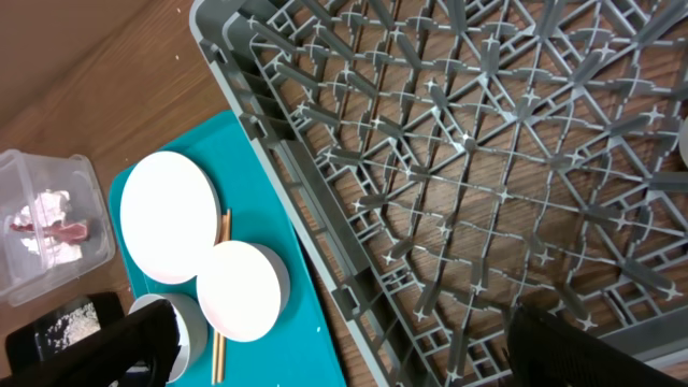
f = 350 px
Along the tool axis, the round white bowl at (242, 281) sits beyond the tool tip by 28.4 cm.
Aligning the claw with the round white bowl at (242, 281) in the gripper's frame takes 12.7 cm left and 21.7 cm down.
